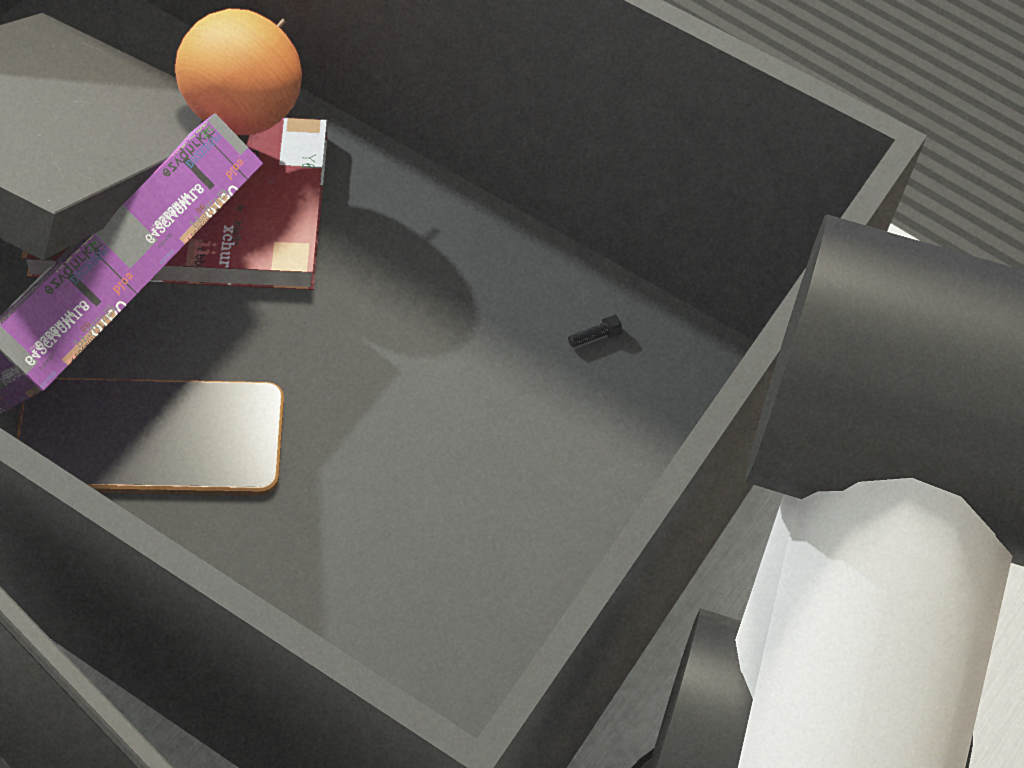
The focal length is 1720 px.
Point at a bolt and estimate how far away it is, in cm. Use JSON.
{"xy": [595, 332], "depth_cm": 103.6}
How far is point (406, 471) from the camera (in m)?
0.99
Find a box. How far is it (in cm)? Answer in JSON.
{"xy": [77, 132], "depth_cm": 95.6}
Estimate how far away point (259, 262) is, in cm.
103.5
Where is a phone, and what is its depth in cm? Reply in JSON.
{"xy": [159, 434], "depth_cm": 98.2}
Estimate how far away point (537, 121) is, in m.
1.01
